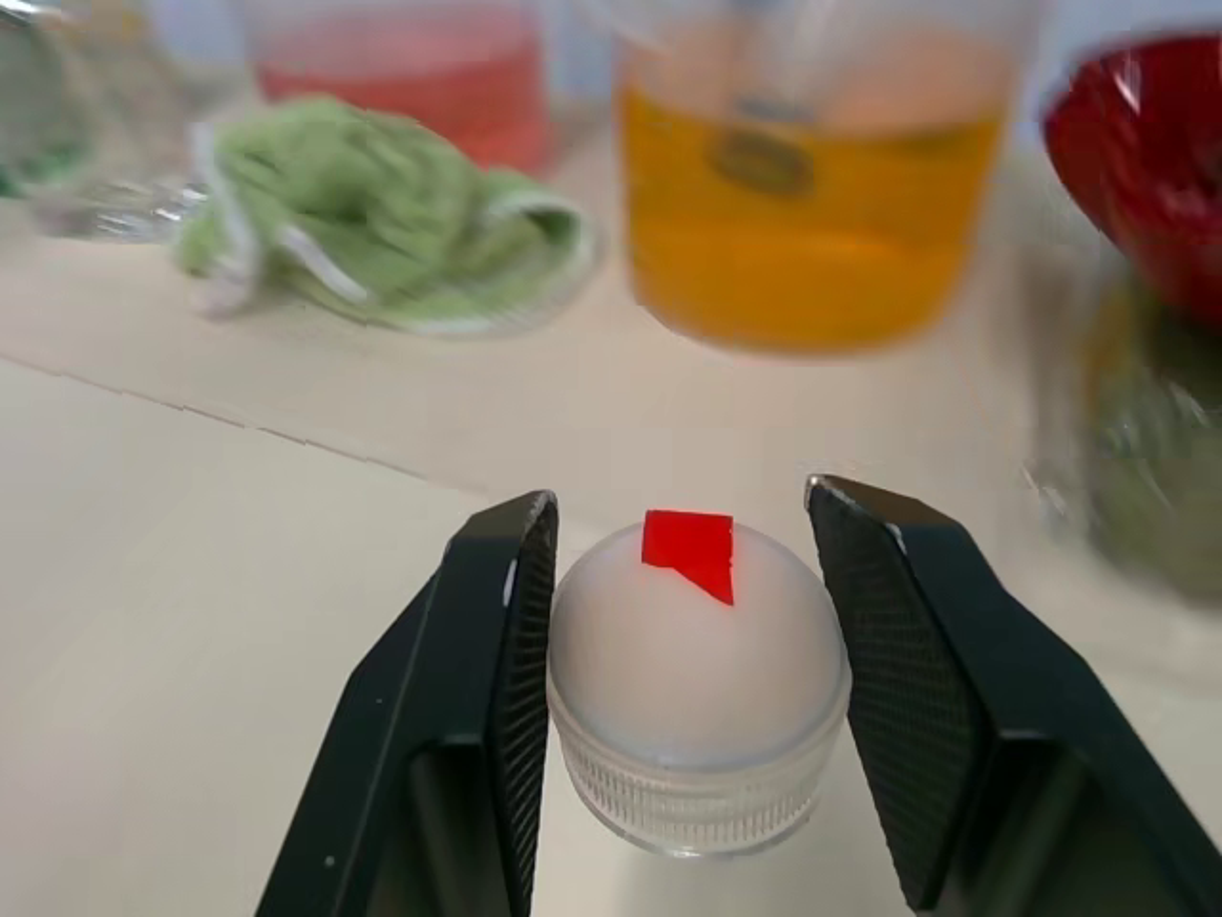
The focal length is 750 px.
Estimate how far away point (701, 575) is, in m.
0.084
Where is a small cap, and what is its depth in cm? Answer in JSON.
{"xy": [697, 679], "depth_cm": 7.6}
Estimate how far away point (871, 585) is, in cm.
7.8
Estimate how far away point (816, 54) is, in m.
0.246
